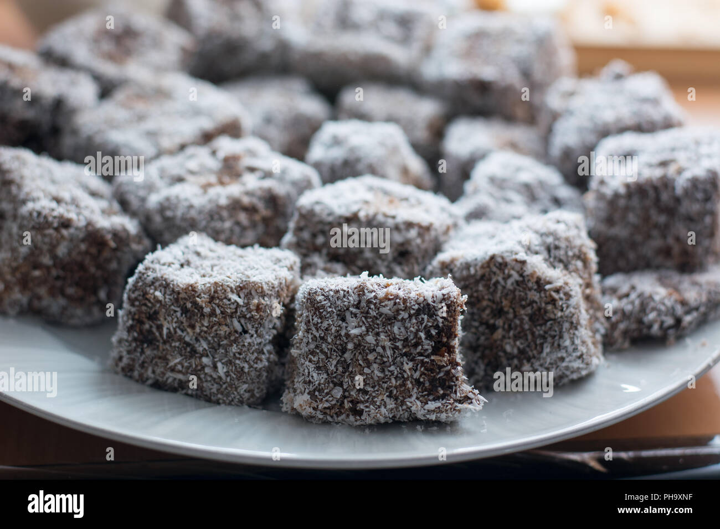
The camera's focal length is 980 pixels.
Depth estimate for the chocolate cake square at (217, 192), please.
25 centimeters
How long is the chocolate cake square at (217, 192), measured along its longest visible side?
5 centimeters
